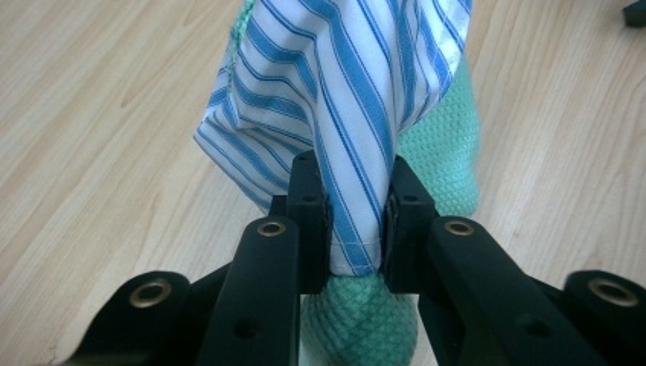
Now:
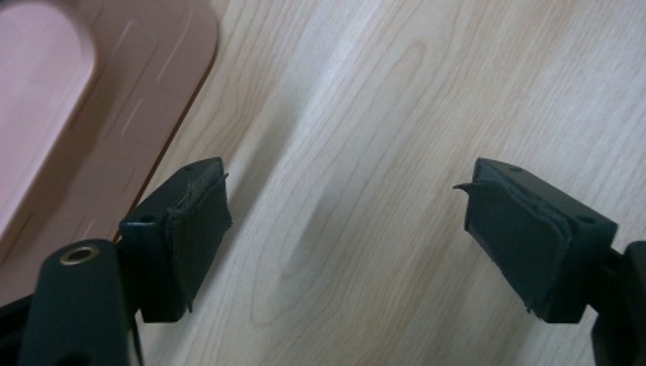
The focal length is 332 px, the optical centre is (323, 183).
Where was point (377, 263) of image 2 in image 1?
out of view
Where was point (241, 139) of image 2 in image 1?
out of view
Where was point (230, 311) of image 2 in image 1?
out of view
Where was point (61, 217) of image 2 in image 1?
out of view
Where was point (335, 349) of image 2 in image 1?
out of view
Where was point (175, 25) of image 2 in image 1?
out of view
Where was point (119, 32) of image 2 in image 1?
out of view
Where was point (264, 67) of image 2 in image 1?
out of view
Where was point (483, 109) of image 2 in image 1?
out of view
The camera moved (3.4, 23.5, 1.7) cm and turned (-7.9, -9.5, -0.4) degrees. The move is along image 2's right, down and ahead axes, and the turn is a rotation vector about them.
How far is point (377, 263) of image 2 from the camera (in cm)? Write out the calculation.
Match in image 1: out of view, so can't triangulate
Estimated depth ≈ 11.9 cm
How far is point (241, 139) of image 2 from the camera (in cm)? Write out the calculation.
Match in image 1: out of view, so can't triangulate
Estimated depth ≈ 14.1 cm
